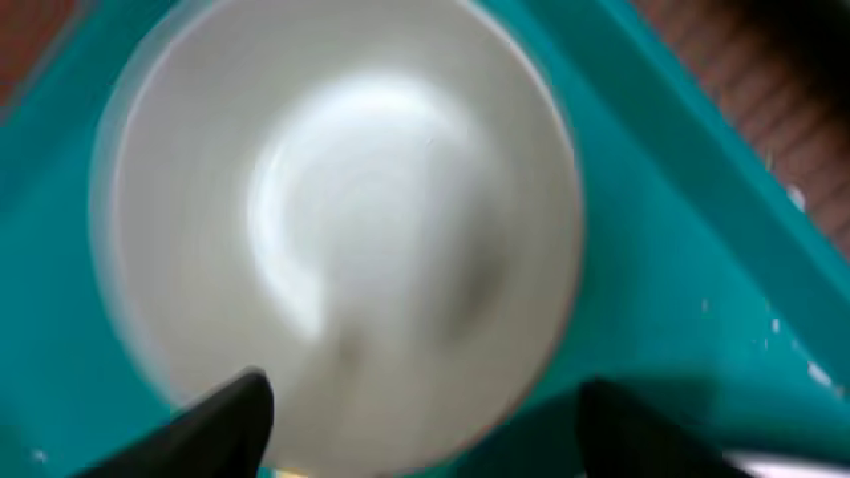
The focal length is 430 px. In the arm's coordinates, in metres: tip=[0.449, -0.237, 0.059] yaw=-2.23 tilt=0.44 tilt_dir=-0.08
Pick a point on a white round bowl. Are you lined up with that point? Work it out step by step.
White round bowl: at (347, 226)
Going straight down, the gripper lands at: (460, 328)
Gap right in the image ≈ -0.040 m
Gap up in the image ≈ 0.034 m
Image right, in the arm's axes = (cos(yaw), sin(yaw)) = (cos(-2.23), sin(-2.23)) = (-0.612, -0.790)
Image up, in the arm's axes = (-sin(yaw), cos(yaw)) = (0.790, -0.612)
Move = gap right × image right + gap up × image up = -0.040 × (-0.612, -0.790) + 0.034 × (0.790, -0.612) = (0.051, 0.011) m
Goal = tip + move = (0.449, -0.237) + (0.051, 0.011) = (0.500, -0.226) m
Length of the move = √(0.051² + 0.011²) = 0.052 m
Lined up (within 0.02 m)? 0.052 ≥ 0.02, so no
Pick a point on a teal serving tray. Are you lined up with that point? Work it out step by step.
Teal serving tray: at (664, 306)
Going straight down, the gripper lands at: (460, 328)
Gap right in the image ≈ 0.063 m
Gap up in the image ≈ 0.012 m
Image right, in the arm's axes = (cos(yaw), sin(yaw)) = (cos(-2.23), sin(-2.23)) = (-0.612, -0.790)
Image up, in the arm's axes = (-sin(yaw), cos(yaw)) = (0.790, -0.612)
Move = gap right × image right + gap up × image up = 0.063 × (-0.612, -0.790) + 0.012 × (0.790, -0.612) = (-0.029, -0.057) m
Goal = tip + move = (0.449, -0.237) + (-0.029, -0.057) = (0.420, -0.294) m
Length of the move = √((-0.029)² + (-0.057)²) = 0.064 m
Lined up (within 0.02 m)? 0.064 ≥ 0.02, so no
